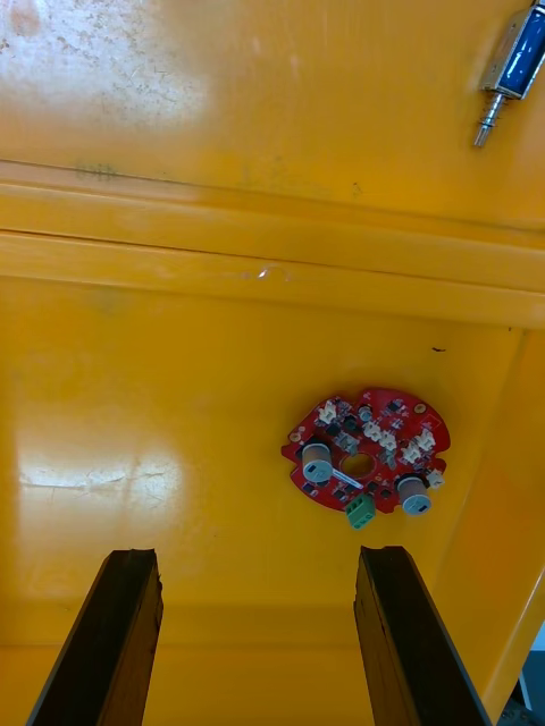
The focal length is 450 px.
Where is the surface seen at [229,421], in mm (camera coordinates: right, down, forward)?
(-18, 39, 251)

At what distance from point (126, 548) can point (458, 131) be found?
293 millimetres

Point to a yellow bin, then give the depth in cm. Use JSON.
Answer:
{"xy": [170, 374], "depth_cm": 23.7}

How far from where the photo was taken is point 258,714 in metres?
0.293

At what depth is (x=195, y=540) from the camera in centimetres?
28.1

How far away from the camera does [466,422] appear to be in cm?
26.3

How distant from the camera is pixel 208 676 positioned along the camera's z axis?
0.304 meters

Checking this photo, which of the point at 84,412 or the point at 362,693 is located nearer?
the point at 84,412

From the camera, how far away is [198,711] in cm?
28.9

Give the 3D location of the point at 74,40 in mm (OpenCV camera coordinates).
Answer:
(-77, -128, 181)

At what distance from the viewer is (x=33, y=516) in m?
0.266

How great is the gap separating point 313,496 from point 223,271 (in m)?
0.169

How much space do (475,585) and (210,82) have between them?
0.313 metres

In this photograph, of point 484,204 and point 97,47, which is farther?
point 484,204

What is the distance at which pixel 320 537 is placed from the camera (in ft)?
0.944

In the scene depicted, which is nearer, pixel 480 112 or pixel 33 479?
pixel 480 112

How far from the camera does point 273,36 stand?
0.608ft

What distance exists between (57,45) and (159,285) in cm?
11.6
